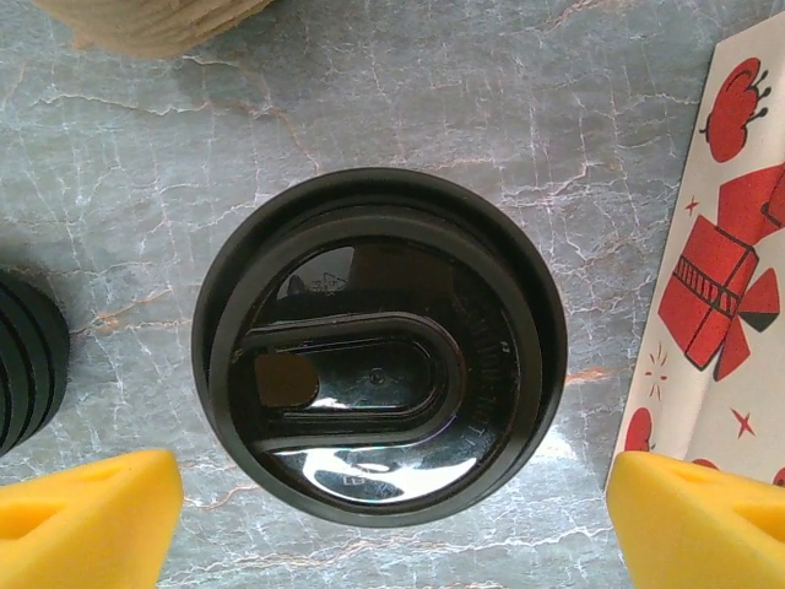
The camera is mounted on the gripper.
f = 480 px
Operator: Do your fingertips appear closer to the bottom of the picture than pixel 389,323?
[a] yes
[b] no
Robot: a
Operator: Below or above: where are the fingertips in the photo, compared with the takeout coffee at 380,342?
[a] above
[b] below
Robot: b
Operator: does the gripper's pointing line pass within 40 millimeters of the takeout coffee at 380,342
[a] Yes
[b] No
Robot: a
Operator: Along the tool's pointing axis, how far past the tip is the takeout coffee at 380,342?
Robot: 0.7 inches
